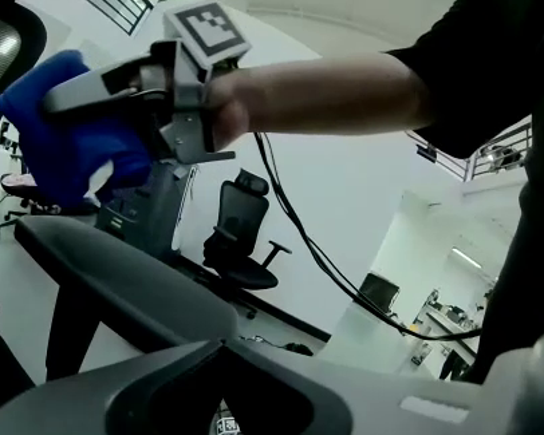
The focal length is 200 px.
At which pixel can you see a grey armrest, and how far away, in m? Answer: column 125, row 288, 0.12 metres
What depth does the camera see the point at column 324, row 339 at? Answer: From the lens, the point at column 324, row 339 is about 1.90 metres away.
